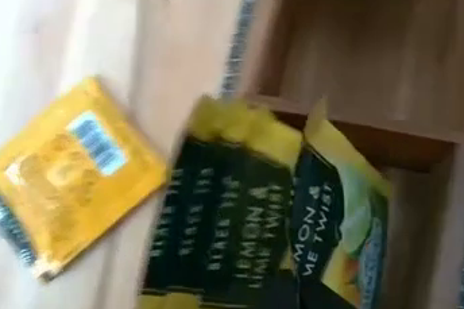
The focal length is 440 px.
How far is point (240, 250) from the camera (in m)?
0.118
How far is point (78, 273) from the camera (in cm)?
18.9
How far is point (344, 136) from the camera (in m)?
0.133
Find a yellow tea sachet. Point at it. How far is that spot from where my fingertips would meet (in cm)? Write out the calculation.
Where the fingertips would meet: pixel (302, 292), depth: about 11.0 cm
Yellow tea sachet: pixel (76, 170), depth: about 19.1 cm
Forward = object depth - fingertip depth = 19.1 - 11.0 = 8.1 cm
Right of the fingertips: about -9.1 cm
Down from the fingertips: about -3.9 cm
Straight-line distance = sqrt(forward^2 + right^2 + down^2) = sqrt(8.1^2 + (-9.1)^2 + (-3.9)^2) = 12.8 cm
